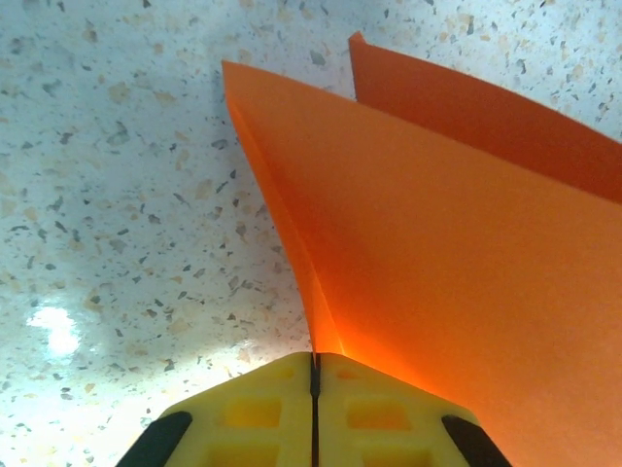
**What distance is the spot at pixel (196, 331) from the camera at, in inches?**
3.9 in

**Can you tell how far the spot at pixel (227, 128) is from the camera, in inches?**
3.5 in

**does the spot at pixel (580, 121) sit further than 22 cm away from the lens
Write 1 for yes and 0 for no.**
0

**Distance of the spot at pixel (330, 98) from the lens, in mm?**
84 mm

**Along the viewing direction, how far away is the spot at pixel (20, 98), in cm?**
7.3 cm

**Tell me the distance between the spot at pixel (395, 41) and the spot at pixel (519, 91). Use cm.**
4.5 cm

